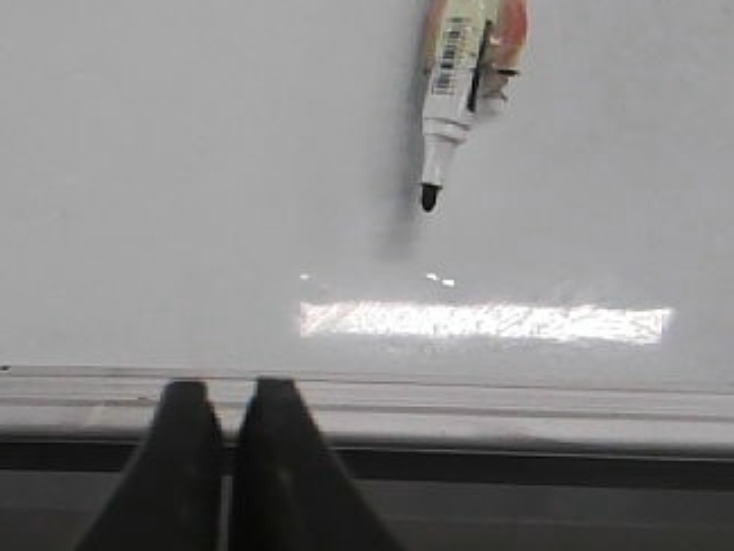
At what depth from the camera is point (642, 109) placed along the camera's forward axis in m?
0.354

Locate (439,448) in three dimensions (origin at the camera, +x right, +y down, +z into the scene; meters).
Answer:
(0.020, 0.049, 0.333)

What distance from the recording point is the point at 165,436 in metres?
0.098

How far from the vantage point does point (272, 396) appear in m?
0.113

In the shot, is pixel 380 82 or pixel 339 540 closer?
pixel 339 540

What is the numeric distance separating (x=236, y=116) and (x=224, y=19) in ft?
0.104

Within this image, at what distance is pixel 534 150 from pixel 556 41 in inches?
1.42

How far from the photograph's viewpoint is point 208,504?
0.294ft

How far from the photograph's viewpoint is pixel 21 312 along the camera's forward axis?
323mm

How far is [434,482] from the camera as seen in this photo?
13.47 inches

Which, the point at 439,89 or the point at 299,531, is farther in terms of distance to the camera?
the point at 439,89

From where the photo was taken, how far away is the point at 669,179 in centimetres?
35.3

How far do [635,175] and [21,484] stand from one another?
207 millimetres

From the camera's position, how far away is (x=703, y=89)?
35.7 centimetres

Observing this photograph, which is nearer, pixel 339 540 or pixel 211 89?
pixel 339 540

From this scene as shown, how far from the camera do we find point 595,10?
0.356 meters

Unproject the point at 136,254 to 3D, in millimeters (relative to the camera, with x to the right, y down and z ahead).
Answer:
(-69, -6, 329)

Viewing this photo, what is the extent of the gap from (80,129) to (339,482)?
259 mm

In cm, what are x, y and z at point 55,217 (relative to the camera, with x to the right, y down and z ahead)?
(-9.3, -1.7, 32.7)

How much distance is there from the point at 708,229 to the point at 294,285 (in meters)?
0.126

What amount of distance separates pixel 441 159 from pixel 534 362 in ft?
0.220
